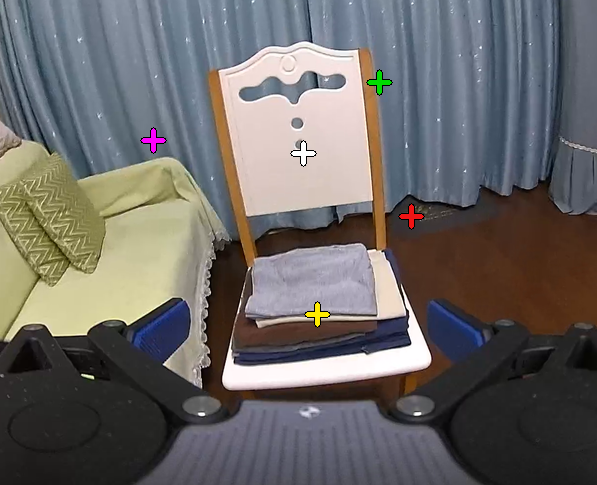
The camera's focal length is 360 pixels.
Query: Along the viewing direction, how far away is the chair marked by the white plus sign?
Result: 85 cm.
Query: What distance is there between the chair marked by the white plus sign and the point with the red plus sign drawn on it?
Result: 108 cm
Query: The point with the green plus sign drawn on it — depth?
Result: The camera is 145 cm from the point with the green plus sign drawn on it.
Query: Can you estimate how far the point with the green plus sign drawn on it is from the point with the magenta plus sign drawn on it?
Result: That's roughly 102 cm.
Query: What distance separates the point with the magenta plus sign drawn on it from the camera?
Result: 149 cm, roughly.
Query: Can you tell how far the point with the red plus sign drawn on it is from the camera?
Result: 177 cm.
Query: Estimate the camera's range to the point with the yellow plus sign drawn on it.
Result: Estimated at 63 cm.
